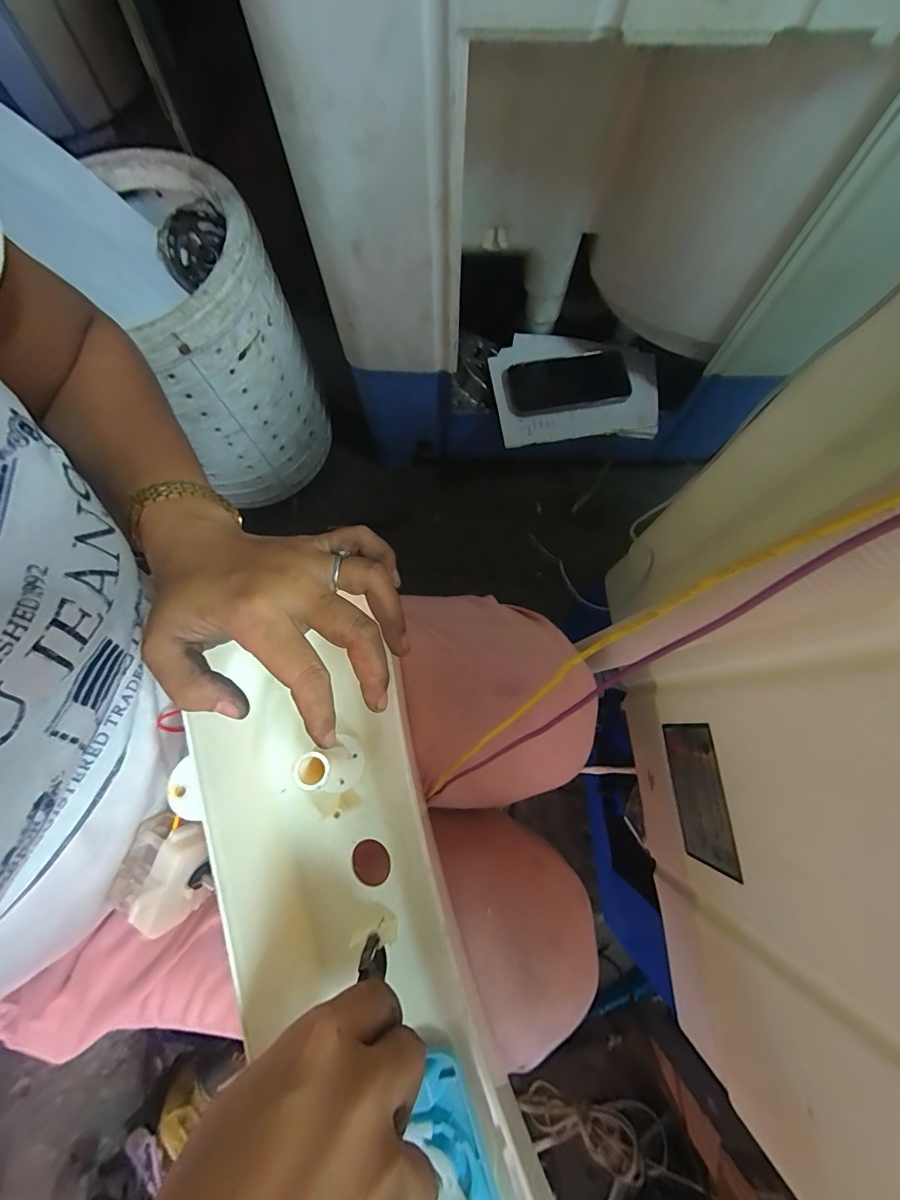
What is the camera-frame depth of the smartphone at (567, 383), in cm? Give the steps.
Edge pixels: (507, 393), (628, 373)
Real size parallel to the image plane ~ 17.0 cm
Size in the image = sqrt((628 - 507)**2 + (393 - 373)**2) = 123 px
Focal length ~ 430 px
Depth = focal length * real size / size in the image = 430 * 17.0 / 123 = 59.4 cm
